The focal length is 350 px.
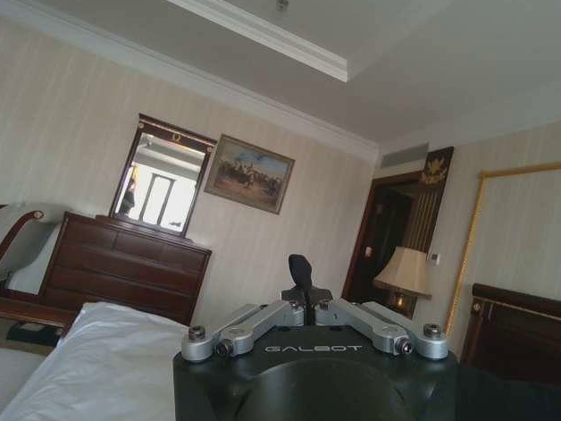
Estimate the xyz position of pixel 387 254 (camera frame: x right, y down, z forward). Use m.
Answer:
(1.156, 0.475, 3.802)

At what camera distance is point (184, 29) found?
2716 millimetres

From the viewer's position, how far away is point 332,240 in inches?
151.34

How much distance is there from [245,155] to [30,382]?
9.333 feet

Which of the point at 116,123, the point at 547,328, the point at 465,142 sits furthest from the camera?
the point at 116,123

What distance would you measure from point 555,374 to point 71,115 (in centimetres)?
382.3

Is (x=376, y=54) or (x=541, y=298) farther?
(x=376, y=54)

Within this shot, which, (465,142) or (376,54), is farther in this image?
(465,142)

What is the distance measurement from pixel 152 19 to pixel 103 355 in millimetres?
2566

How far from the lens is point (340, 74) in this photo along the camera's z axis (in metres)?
2.737

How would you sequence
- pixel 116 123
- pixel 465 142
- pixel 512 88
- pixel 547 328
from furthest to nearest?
1. pixel 116 123
2. pixel 465 142
3. pixel 512 88
4. pixel 547 328

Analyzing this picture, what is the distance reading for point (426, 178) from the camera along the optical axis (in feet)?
10.087

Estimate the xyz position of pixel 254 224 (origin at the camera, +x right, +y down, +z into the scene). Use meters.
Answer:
(-0.264, 0.146, 3.581)

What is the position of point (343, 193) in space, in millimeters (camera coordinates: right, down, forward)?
(696, -185, 3899)

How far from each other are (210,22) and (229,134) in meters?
1.140

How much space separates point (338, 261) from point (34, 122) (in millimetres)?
3136

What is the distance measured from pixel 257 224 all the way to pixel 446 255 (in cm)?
177.2

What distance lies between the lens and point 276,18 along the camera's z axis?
96.00 inches

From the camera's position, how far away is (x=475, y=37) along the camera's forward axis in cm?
198.0

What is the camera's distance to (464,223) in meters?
2.553

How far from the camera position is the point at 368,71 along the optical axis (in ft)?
8.583

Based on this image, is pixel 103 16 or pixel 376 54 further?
pixel 103 16

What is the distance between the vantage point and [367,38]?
239.4 cm
